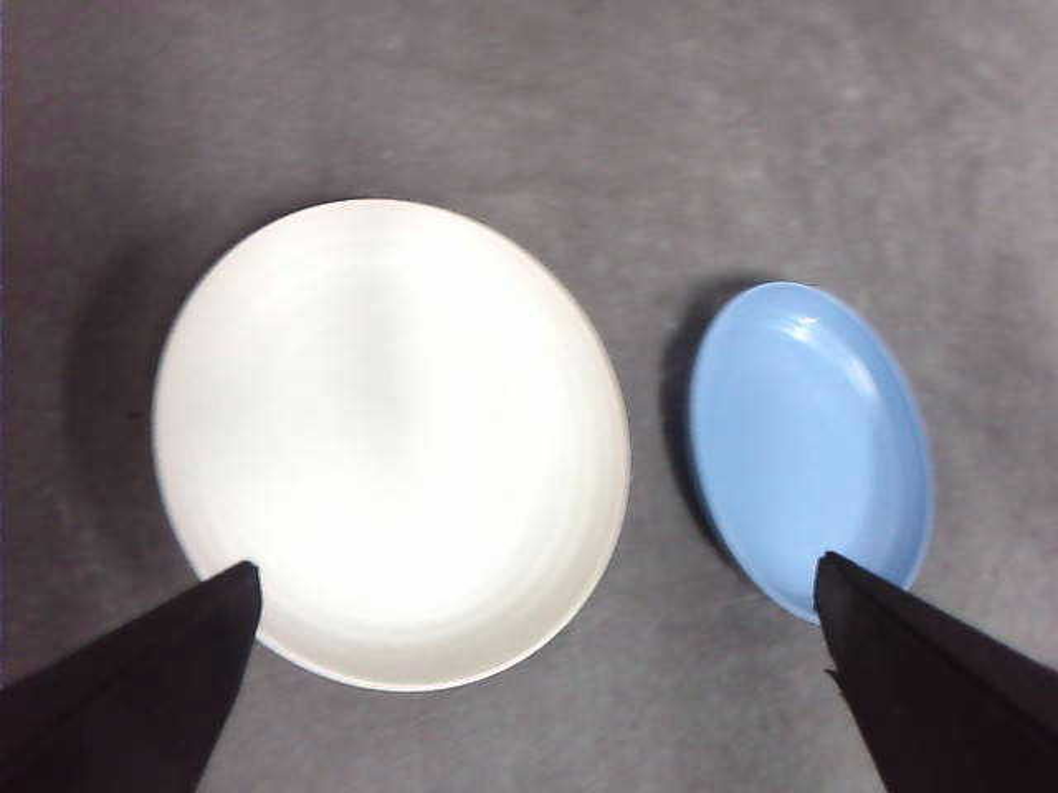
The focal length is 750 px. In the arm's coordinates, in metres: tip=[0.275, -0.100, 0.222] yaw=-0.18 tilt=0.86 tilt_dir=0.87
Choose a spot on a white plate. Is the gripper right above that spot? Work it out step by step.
White plate: pixel (390, 425)
Going straight down, the gripper lands at: (294, 636)
Gap right in the picture ~ 0.034 m
Gap up in the picture ~ 0.091 m
Picture right, in the arm's axes = (cos(yaw), sin(yaw)) = (cos(-0.18), sin(-0.18)) = (0.984, -0.179)
Picture up, in the arm's axes = (-sin(yaw), cos(yaw)) = (0.179, 0.984)
Move = gap right * picture right + gap up * picture up = 0.034 * (0.984, -0.179) + 0.091 * (0.179, 0.984) = (0.050, 0.083) m
Goal = tip + move = (0.275, -0.100) + (0.050, 0.083) = (0.325, -0.017) m
Length of the move = sqrt(0.050**2 + 0.083**2) = 0.097 m
Lined up (within 0.02 m)? 0.097 >= 0.02, so no
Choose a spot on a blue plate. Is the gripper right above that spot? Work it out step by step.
Blue plate: pixel (810, 446)
Going straight down, the gripper lands at: (294, 636)
Gap right in the picture ~ 0.297 m
Gap up in the picture ~ 0.118 m
Picture right, in the arm's axes = (cos(yaw), sin(yaw)) = (cos(-0.18), sin(-0.18)) = (0.984, -0.179)
Picture up, in the arm's axes = (-sin(yaw), cos(yaw)) = (0.179, 0.984)
Move = gap right * picture right + gap up * picture up = 0.297 * (0.984, -0.179) + 0.118 * (0.179, 0.984) = (0.313, 0.063) m
Goal = tip + move = (0.275, -0.100) + (0.313, 0.063) = (0.588, -0.037) m
Length of the move = sqrt(0.313**2 + 0.063**2) = 0.319 m
Lined up (within 0.02 m)? 0.319 >= 0.02, so no
